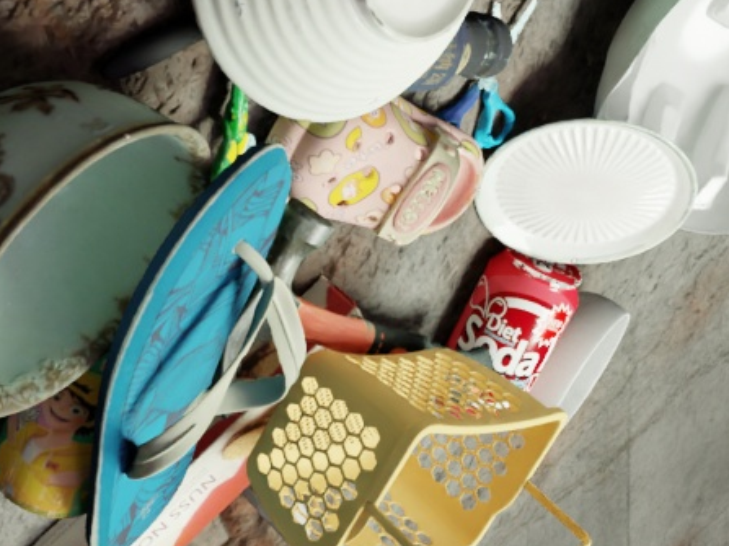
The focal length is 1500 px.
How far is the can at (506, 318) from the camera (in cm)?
115.1
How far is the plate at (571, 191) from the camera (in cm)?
106.6
